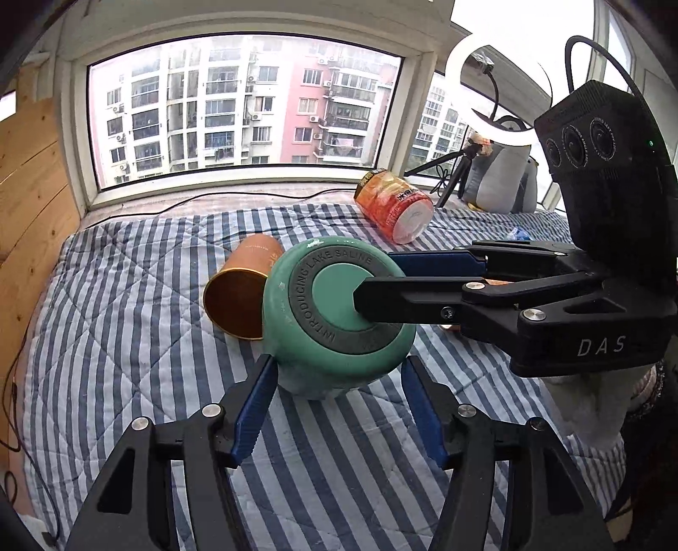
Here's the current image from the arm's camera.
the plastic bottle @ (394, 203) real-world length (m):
0.12
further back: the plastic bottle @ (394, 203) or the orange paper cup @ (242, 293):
plastic bottle
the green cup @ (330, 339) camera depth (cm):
10
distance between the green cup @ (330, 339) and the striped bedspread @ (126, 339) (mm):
217
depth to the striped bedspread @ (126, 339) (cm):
18
